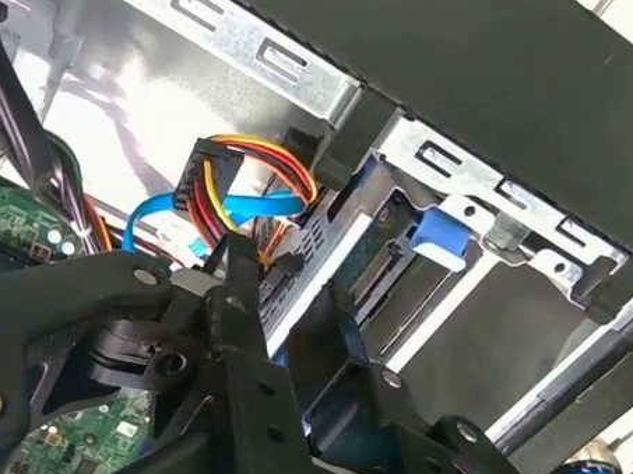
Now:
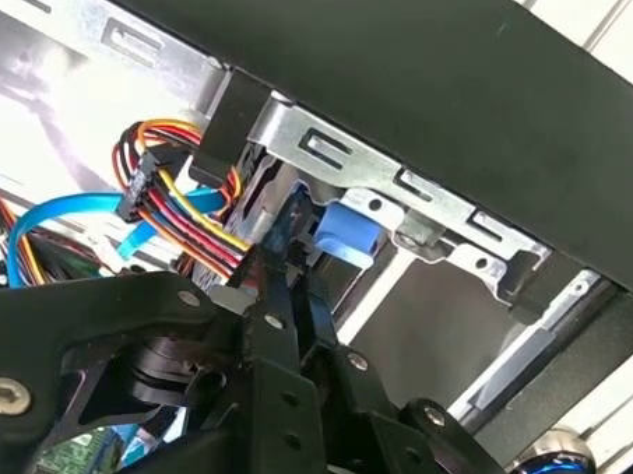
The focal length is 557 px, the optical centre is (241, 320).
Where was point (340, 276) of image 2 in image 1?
[428, 277]
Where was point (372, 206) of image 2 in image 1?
[467, 212]
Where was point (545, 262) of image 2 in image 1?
[622, 267]
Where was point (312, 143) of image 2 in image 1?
[427, 154]
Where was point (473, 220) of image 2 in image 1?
[561, 227]
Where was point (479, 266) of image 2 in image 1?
[558, 270]
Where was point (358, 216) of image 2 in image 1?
[452, 221]
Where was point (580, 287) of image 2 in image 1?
out of view
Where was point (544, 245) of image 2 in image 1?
[624, 251]
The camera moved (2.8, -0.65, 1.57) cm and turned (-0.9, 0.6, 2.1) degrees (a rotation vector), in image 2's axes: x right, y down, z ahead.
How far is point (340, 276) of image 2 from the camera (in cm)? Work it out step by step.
In image 1: (428, 277)
Lens distortion: small
Without the rotation = (428, 277) rotated by (0.9, -0.6, -2.1) degrees = (420, 262)
Disparity in x = 420 - 340 = 80 px
Pixels from centre = 420 - 241 = 179 px
Depth = (focal length * move right - pixels from centre * move ahead) / disparity = (557 * 2.8 - 179 * 1.57) / 80 = (1559.6 - 281.03) / 80 = 1278.57 / 80 = 16.0 cm
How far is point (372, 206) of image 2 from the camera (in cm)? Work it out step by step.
In image 1: (467, 212)
Lens distortion: small
Without the rotation = (467, 212) rotated by (0.9, -0.6, -2.1) degrees = (457, 195)
Disparity in x = 457 - 372 = 85 px
Pixels from centre = 457 - 241 = 216 px
Depth = (focal length * move right - pixels from centre * move ahead) / disparity = (557 * 2.8 - 216 * 1.57) / 85 = (1559.6 - 339.12) / 85 = 1220.48 / 85 = 14.4 cm
